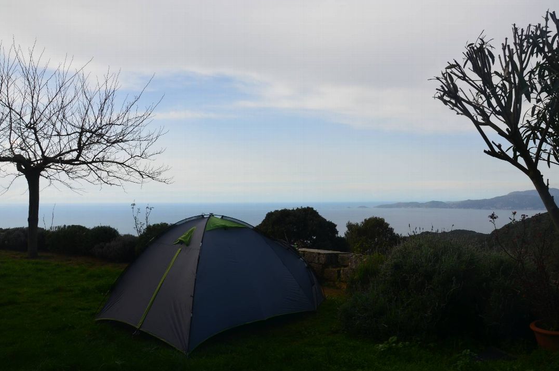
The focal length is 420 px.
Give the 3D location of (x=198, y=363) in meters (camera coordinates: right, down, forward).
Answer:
(-0.93, 2.04, 4.89)

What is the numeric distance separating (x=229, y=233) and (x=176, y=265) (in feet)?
3.11

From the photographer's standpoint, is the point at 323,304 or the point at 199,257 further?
the point at 323,304

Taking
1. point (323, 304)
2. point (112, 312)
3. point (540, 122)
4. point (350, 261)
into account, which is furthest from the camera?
point (350, 261)

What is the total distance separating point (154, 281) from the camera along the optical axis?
20.2 feet

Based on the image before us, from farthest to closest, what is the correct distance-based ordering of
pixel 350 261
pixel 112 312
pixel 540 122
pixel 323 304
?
pixel 350 261
pixel 323 304
pixel 112 312
pixel 540 122

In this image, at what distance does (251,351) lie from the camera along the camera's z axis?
5277 mm

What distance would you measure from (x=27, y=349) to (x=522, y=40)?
675cm

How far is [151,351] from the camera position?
5.19 meters

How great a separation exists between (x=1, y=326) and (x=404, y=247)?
561 cm

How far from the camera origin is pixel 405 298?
588 cm

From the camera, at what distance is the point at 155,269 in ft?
20.8

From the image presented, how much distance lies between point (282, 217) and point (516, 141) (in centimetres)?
823

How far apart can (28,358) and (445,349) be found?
15.9ft

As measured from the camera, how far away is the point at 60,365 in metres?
4.66

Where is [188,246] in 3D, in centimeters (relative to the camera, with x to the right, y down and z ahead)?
(-134, 91, 631)

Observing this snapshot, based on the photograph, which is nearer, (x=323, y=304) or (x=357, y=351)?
(x=357, y=351)

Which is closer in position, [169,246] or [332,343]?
[332,343]

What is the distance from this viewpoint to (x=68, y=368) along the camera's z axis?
4671 millimetres

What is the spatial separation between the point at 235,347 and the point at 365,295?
197 centimetres

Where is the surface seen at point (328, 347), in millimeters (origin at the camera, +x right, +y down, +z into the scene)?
(620, 2047, 5369)

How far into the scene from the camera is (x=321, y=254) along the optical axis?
940 centimetres

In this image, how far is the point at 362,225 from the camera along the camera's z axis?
38.7ft
